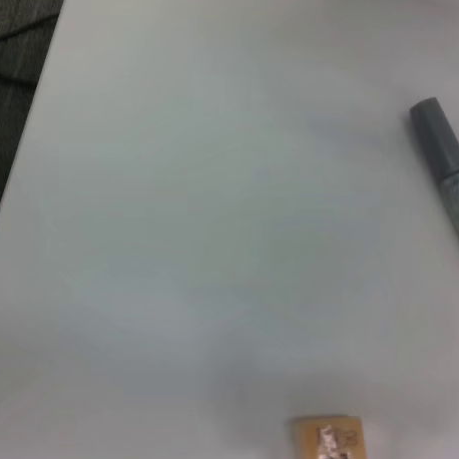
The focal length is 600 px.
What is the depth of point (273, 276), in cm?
23.6
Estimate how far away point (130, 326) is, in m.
0.226
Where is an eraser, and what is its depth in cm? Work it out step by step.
Pixel: (328, 439)
Opposite edges: (293, 439), (364, 439)
Apparent size = 364 − 293 = 71 px
Actual size ≈ 2.5 cm
Depth = focal length × actual size / apparent size = 600 × 2.5 / 71 = 21.1 cm
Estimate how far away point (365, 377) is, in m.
0.229
